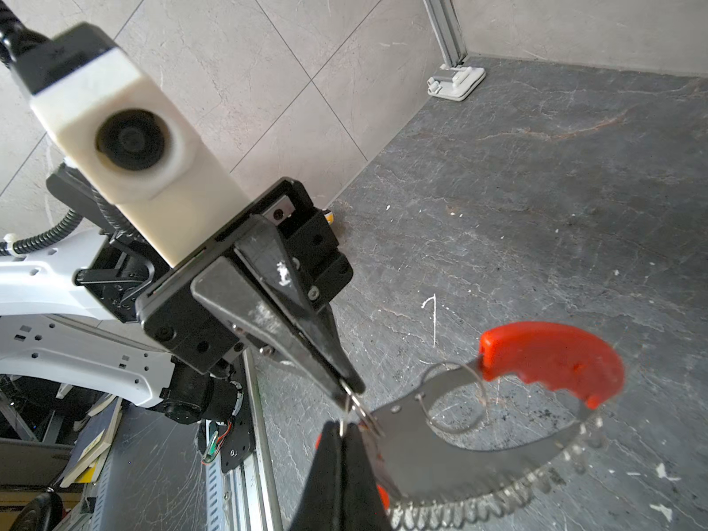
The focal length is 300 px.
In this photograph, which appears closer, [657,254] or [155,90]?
[155,90]

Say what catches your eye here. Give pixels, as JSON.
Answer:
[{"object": "keyring", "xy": [429, 419]}, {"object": "shedding blade", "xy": [382, 499]}]

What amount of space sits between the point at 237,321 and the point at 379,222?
45.2 centimetres

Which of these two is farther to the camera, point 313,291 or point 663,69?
point 663,69

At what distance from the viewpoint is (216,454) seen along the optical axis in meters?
0.499

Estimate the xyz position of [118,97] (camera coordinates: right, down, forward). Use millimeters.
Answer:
(-68, -45, 83)

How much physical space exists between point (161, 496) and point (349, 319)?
47.4cm

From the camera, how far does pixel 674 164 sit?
32.3 centimetres

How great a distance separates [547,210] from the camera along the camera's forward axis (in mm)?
378

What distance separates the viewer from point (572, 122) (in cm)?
41.4

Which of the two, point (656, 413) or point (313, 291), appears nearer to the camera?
point (313, 291)

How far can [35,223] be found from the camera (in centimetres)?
53.9

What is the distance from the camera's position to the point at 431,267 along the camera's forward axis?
0.437 meters

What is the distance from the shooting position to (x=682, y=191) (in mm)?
308

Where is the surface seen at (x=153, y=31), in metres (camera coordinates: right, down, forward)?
(-0.326, -0.357, 0.473)

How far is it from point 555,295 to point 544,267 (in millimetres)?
34

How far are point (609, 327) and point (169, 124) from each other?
1.220 feet

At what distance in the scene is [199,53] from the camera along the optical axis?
0.510m
